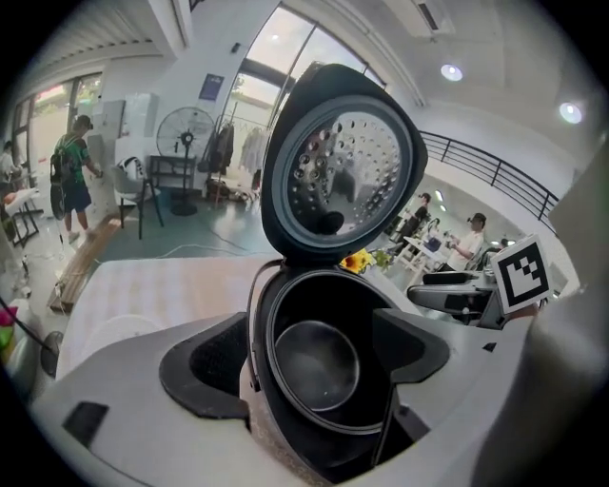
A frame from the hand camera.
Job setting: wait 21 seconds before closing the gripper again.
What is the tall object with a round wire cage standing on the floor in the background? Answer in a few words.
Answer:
A pedestal fan
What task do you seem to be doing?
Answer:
You seem to be handling a rice cooker with its lid open.
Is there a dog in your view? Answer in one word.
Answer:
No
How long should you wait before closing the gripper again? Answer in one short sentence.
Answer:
You should wait 21 seconds.
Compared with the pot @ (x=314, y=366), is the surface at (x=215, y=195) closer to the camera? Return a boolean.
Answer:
false
